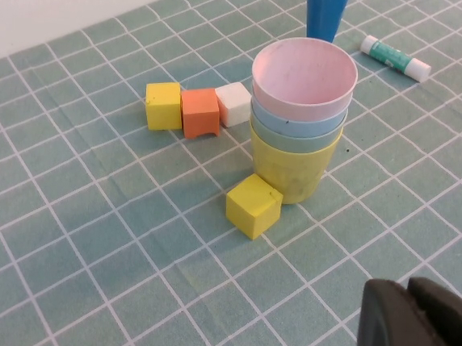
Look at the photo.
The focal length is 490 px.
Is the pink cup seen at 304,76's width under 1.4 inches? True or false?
False
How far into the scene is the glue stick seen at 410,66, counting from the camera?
Approximately 22.5 inches
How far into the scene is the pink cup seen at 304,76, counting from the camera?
Approximately 16.0 inches
